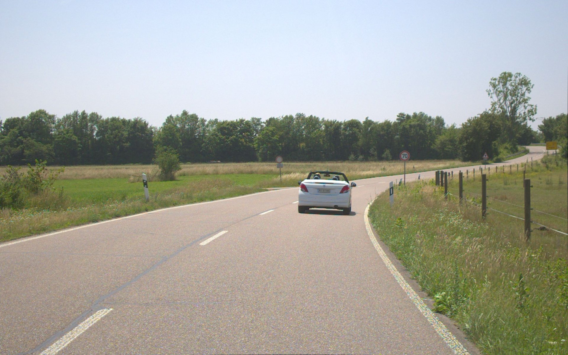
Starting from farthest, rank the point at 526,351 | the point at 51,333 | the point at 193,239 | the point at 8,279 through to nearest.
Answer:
the point at 193,239 > the point at 8,279 > the point at 51,333 > the point at 526,351

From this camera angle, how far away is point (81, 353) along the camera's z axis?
8.02 metres

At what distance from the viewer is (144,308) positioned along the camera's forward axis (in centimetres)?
1041

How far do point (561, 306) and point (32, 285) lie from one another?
6.11 metres

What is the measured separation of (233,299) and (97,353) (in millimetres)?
3292

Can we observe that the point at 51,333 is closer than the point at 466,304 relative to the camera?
Yes

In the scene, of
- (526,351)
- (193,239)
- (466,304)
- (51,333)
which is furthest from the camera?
(193,239)

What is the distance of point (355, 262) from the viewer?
51.3 ft

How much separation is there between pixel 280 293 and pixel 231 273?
2.15 metres

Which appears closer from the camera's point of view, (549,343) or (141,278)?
(549,343)

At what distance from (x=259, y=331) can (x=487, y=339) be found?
2.04 metres

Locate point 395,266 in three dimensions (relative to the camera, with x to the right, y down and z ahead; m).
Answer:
(1.70, 1.37, 15.16)

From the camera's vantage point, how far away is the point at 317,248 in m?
18.0

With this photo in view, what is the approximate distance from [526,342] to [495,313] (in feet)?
3.58

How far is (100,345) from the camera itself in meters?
8.32

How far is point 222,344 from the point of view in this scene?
332 inches

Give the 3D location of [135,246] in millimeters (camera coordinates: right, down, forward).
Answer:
(-2603, 1274, 17930)

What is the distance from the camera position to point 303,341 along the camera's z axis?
8657 millimetres

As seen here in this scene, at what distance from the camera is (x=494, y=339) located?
26.9 feet

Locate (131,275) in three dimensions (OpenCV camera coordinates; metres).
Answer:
(-2.00, 1.33, 13.41)

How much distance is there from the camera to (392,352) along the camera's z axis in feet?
26.9

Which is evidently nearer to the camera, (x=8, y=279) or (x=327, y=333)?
(x=327, y=333)

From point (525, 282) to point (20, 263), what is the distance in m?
7.19
